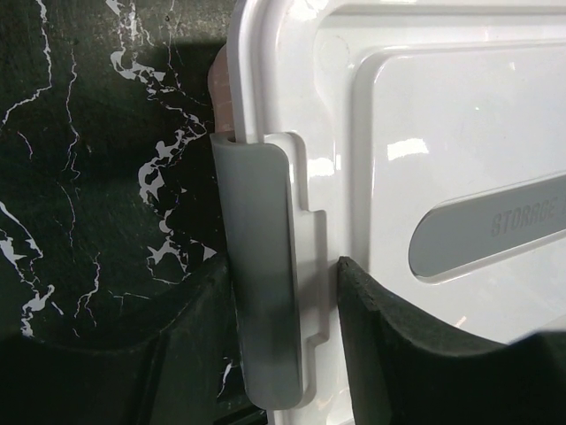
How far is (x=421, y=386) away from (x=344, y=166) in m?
0.086

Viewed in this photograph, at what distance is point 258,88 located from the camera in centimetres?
11.3

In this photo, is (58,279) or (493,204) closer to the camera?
(493,204)

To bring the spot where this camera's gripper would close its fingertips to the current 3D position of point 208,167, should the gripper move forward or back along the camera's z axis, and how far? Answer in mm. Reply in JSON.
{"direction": "forward", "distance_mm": 117}

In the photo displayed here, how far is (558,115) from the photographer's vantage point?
0.560 ft

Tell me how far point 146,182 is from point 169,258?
5.7 centimetres

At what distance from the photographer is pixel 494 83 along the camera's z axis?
0.490 feet

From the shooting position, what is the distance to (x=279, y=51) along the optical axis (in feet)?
0.361

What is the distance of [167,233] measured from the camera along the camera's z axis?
0.878 ft

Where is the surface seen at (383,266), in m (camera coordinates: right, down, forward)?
(0.039, 0.021, 0.148)

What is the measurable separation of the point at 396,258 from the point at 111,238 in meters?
0.188

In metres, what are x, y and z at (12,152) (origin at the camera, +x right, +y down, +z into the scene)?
(-0.153, -0.034, 0.217)

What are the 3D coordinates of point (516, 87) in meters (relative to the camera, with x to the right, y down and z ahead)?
(0.096, -0.052, 0.155)

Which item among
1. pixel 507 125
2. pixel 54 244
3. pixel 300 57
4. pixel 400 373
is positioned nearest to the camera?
pixel 400 373

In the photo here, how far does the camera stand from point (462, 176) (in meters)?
0.154

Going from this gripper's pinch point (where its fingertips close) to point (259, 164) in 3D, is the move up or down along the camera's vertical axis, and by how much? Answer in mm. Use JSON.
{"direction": "up", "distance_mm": 34}

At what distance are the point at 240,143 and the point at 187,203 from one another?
16.0cm

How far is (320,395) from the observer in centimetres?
15.4

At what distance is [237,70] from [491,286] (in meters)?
0.155

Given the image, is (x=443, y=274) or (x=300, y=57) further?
(x=443, y=274)

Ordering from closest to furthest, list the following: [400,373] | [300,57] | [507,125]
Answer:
[400,373]
[300,57]
[507,125]

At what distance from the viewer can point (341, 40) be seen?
12.2cm

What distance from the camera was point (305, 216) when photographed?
0.127 metres

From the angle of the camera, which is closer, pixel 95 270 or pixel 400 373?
pixel 400 373

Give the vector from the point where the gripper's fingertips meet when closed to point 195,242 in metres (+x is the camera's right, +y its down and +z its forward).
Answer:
(-0.063, 0.002, 0.129)

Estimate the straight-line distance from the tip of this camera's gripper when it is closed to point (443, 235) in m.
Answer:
0.069

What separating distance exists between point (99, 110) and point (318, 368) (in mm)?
191
